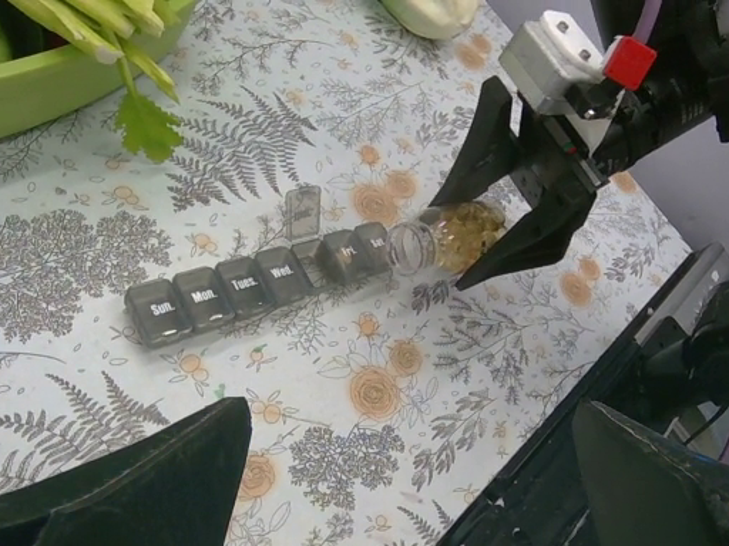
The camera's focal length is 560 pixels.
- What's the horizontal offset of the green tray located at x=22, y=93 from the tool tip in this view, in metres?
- About 0.23 m left.
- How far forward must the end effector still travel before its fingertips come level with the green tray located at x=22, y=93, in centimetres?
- About 23 cm, forward only.
